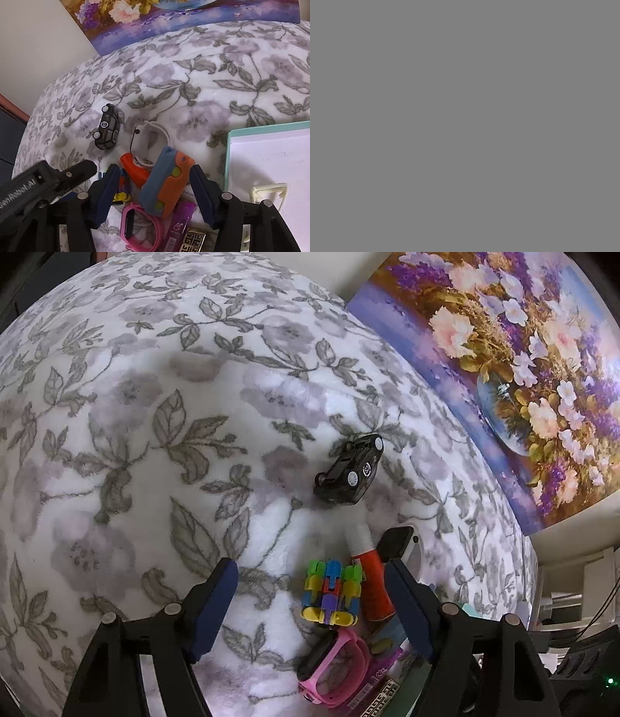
In this image, the depth of the teal-rimmed tray at (228, 150) is roughly 12.1 centimetres.
Checking the point at (266, 53) against the blue-and-orange toy at (164, 185), the farther from the camera turns out to be the point at (266, 53).
Depth comparison of the point at (140, 111) and the floral blanket at (211, 83): the farther is the point at (140, 111).
Of the black toy car at (107, 126) and the point at (137, 233), the camera is closer to the point at (137, 233).
Between the point at (25, 135) and the point at (60, 149), the one lying at greater depth is the point at (25, 135).
The camera is separated from the point at (64, 94) by 41.5 centimetres.
The 3D distance between the blue-and-orange toy at (164, 185) and the black toy car at (107, 126) comes to 12.2 centimetres.
Measured from the camera, the point at (30, 177) is 6.9 centimetres away.
